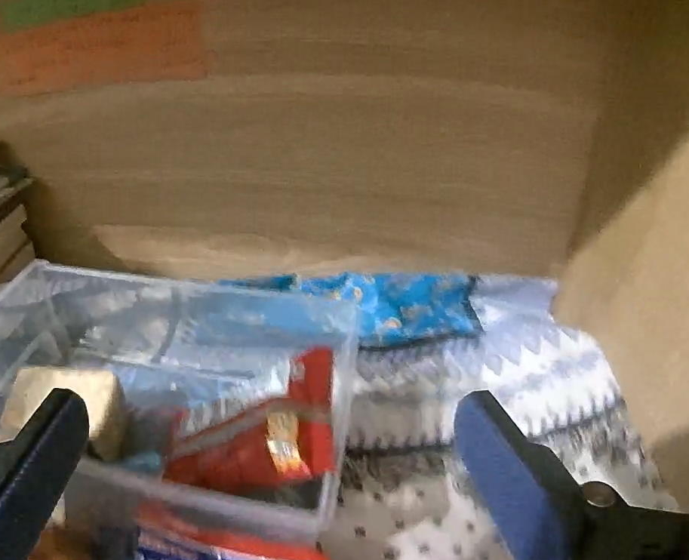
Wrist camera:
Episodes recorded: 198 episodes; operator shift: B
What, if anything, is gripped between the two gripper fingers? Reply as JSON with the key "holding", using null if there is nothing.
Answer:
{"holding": null}
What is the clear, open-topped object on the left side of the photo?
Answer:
A plastic container
Depth reading at the spot at (105, 401)? (Unit: centimeters) Return JSON.
Answer:
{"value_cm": 24.8}
Check whether the spot at (238, 358) lies at a greater depth than the spot at (142, 516). Return JSON.
Answer:
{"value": true}
Distance of the spot at (574, 455) from camera < 10 cm? Return JSON.
Answer:
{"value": false}
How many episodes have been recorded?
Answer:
198 episodes
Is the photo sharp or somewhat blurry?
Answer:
Somewhat blurry
